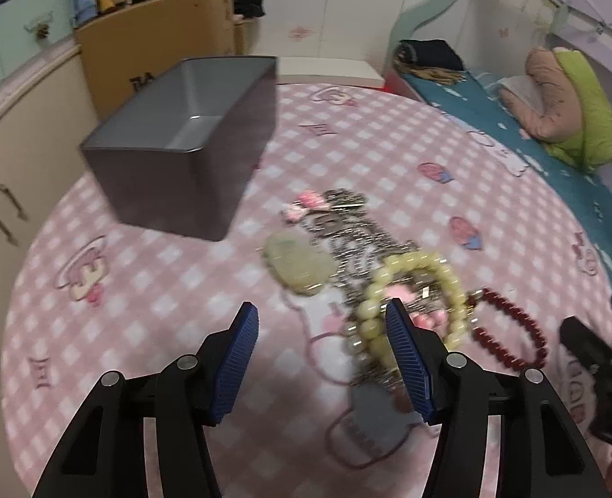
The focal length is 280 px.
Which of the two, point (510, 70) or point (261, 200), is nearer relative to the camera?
point (261, 200)

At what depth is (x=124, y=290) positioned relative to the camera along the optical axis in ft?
0.466

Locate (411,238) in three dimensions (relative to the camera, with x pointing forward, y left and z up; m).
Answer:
(0.175, -0.070, 0.007)

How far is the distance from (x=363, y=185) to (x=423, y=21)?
151.8cm

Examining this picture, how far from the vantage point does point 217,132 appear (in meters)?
0.125

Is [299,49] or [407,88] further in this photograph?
[299,49]

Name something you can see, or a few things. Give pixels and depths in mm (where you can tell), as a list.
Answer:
- grey storage box (185, 140): 225 mm
- pale green bead bracelet (407, 297)

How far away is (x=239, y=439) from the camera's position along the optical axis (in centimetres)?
10.5

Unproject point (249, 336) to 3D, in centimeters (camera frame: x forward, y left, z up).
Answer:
(10.0, 2.1, -3.3)

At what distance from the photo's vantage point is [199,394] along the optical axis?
63 millimetres

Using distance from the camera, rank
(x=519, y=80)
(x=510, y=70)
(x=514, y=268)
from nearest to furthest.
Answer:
(x=514, y=268), (x=519, y=80), (x=510, y=70)

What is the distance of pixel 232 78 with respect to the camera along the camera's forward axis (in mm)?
206

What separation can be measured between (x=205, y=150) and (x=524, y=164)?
34.7cm

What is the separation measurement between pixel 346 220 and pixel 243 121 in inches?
3.62

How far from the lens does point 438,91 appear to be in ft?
3.284

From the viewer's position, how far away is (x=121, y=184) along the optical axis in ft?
0.436

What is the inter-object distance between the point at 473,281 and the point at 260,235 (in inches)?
5.61

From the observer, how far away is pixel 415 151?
9.14 inches
